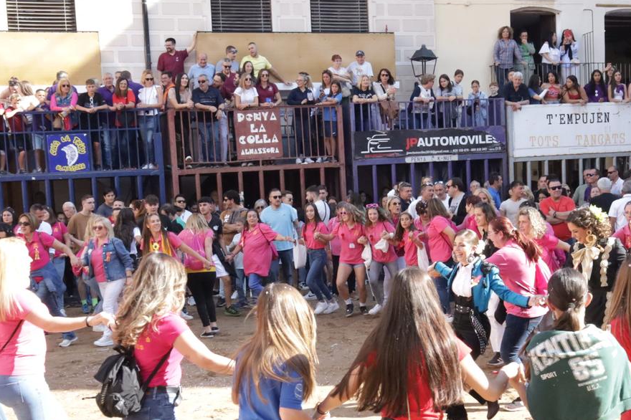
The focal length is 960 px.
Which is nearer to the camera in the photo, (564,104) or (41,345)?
(41,345)

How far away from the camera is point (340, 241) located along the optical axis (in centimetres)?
1423

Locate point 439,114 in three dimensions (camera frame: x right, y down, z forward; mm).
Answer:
(2456, -1865, 19015)

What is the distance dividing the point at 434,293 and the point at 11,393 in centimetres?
281

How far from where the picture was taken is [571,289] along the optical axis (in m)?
4.14

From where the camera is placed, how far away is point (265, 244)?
14.5m

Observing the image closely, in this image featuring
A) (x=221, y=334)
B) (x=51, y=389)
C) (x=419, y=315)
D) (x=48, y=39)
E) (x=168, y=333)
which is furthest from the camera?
(x=48, y=39)

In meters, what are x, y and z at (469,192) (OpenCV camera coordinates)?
(2.69, -0.30, 16.76)

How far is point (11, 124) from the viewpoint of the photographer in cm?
1739

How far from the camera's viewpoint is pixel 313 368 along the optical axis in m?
4.28

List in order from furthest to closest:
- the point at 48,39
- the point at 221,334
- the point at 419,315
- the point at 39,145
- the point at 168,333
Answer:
the point at 48,39
the point at 39,145
the point at 221,334
the point at 168,333
the point at 419,315

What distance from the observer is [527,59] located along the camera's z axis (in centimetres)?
2201

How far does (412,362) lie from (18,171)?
14.5m

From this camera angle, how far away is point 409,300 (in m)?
4.04

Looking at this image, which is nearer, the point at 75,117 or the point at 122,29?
the point at 75,117

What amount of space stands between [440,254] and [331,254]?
381 cm

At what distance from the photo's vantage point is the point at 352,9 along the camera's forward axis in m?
22.6

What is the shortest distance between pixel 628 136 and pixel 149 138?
989 centimetres

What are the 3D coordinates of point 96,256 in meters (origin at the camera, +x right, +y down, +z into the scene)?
(-2.70, 0.58, 11.93)

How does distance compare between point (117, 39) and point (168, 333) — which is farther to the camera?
point (117, 39)

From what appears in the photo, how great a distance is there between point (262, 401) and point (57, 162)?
13.9 m

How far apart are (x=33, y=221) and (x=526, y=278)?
8409 millimetres

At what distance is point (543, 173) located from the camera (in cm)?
2002
